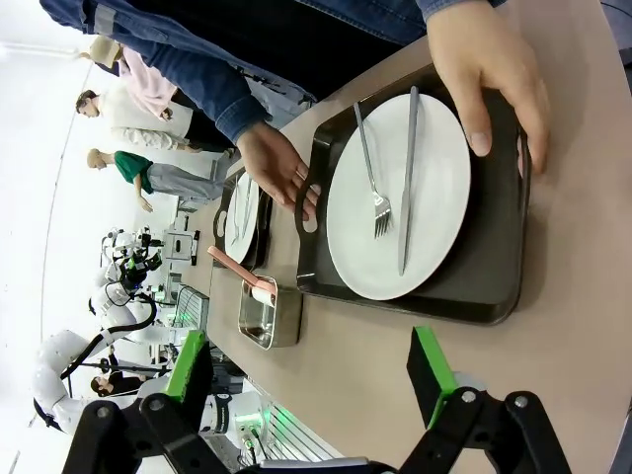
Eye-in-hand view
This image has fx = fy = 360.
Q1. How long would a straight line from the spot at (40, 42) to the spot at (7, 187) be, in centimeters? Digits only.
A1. 182.8

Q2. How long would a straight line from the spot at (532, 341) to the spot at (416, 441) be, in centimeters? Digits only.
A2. 18.2

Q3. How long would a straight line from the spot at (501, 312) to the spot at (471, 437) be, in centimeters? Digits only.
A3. 23.5

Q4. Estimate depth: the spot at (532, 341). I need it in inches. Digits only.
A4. 10.4

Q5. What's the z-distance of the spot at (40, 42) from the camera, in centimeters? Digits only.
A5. 290.2

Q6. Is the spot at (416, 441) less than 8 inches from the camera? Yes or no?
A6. no

